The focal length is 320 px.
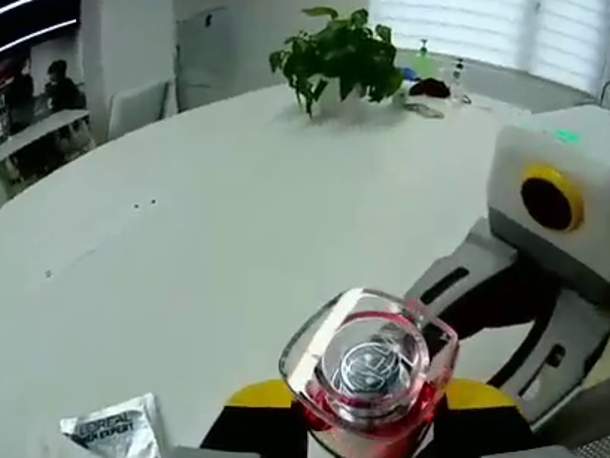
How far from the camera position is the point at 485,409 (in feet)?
0.230

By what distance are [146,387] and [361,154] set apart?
564 millimetres

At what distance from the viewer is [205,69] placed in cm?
304.8

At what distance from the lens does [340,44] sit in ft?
2.428

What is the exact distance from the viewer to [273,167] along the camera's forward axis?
1.945ft

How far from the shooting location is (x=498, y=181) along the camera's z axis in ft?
0.357

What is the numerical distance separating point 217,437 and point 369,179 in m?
0.505

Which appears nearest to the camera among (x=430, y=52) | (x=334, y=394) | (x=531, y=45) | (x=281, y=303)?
(x=334, y=394)

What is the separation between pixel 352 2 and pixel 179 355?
8.338 feet

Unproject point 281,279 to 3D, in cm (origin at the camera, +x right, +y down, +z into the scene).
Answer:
(-2.7, 5.5, 34.5)

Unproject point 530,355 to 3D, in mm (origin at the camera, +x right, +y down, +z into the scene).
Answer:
(87, 51, 94)

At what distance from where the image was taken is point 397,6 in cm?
182.4

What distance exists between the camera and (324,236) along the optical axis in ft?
1.337

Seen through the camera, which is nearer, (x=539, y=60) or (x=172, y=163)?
(x=172, y=163)

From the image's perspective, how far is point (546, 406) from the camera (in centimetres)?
7.7

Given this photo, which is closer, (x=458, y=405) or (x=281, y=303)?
(x=458, y=405)

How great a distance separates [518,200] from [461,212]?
1.213 feet

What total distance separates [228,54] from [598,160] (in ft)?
11.010

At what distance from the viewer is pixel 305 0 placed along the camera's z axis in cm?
213.2

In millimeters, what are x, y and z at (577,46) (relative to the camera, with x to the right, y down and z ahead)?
(1688, -1250, 1207)

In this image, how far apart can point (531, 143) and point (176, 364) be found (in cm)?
30.6

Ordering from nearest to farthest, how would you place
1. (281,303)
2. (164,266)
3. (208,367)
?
(208,367)
(281,303)
(164,266)

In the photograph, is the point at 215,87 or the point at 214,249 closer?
the point at 214,249
